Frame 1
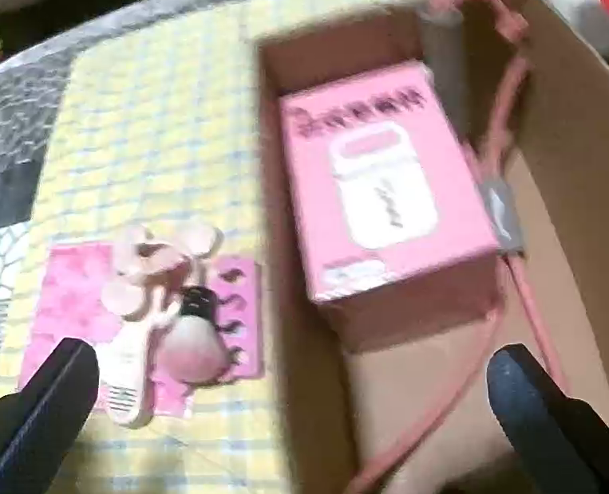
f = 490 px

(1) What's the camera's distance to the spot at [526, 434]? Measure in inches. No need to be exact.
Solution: 4 inches.
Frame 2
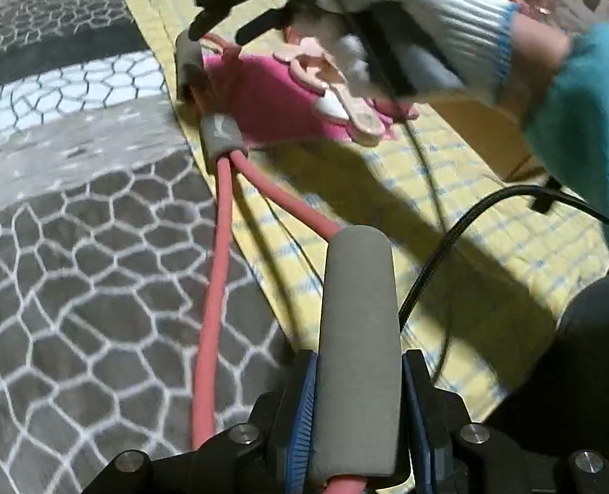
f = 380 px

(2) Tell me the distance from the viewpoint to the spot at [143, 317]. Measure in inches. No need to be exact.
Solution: 8 inches.
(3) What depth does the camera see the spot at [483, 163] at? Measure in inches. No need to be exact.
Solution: 16 inches.
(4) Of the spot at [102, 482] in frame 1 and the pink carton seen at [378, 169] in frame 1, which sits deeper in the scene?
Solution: The spot at [102, 482] in frame 1.
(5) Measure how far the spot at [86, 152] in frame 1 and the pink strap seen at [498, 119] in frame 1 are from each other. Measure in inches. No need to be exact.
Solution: 17 inches.
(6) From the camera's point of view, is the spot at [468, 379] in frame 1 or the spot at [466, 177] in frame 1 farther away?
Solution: The spot at [468, 379] in frame 1.
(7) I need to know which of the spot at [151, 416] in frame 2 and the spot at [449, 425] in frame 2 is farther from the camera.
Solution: The spot at [151, 416] in frame 2.
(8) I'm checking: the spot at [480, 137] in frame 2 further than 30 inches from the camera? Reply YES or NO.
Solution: NO.
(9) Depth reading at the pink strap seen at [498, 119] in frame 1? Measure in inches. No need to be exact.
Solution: 13 inches.
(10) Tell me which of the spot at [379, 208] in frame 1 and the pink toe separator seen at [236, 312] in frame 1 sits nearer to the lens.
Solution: The spot at [379, 208] in frame 1.
